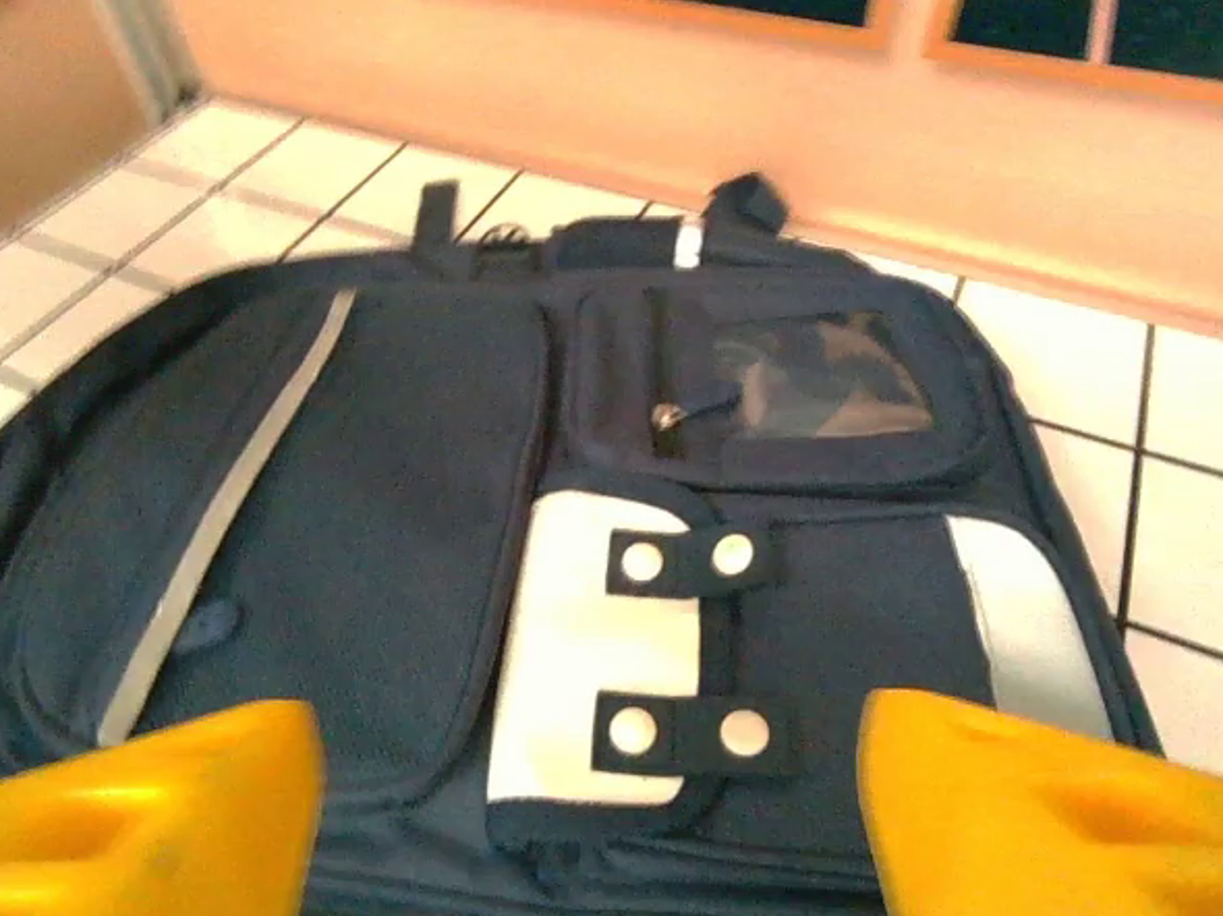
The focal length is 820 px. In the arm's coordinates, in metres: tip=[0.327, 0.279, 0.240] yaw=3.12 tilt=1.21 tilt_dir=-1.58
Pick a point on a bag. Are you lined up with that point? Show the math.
Bag: at (589, 523)
Going straight down, the gripper lands: below the picture
Offset right in the picture ≈ -0.004 m
Offset up in the picture ≈ 0.143 m
Picture right, in the arm's axes = (cos(yaw), sin(yaw)) = (cos(3.12), sin(3.12)) = (-1.000, 0.022)
Picture up, in the arm's axes = (-sin(yaw), cos(yaw)) = (-0.022, -1.000)
Move = offset right × picture right + offset up × picture up = -0.004 × (-1.000, 0.022) + 0.143 × (-0.022, -1.000) = (0.001, -0.143) m
Goal = tip + move = (0.327, 0.279) + (0.001, -0.143) = (0.328, 0.136) m
Distance to move = √(0.001² + (-0.143)²) = 0.143 m
Lined up (within 0.02 m)? 0.143 ≥ 0.02, so no
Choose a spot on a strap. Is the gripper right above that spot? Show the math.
Strap: at (179, 595)
Going straight down, the gripper lands: below the picture
Offset right in the picture ≈ -0.139 m
Offset up in the picture ≈ 0.109 m
Picture right, in the arm's axes = (cos(yaw), sin(yaw)) = (cos(3.12), sin(3.12)) = (-1.000, 0.022)
Picture up, in the arm's axes = (-sin(yaw), cos(yaw)) = (-0.022, -1.000)
Move = offset right × picture right + offset up × picture up = -0.139 × (-1.000, 0.022) + 0.109 × (-0.022, -1.000) = (0.137, -0.112) m
Goal = tip + move = (0.327, 0.279) + (0.137, -0.112) = (0.464, 0.167) m
Distance to move = √(0.137² + (-0.112)²) = 0.177 m
Lined up (within 0.02 m)? 0.177 ≥ 0.02, so no
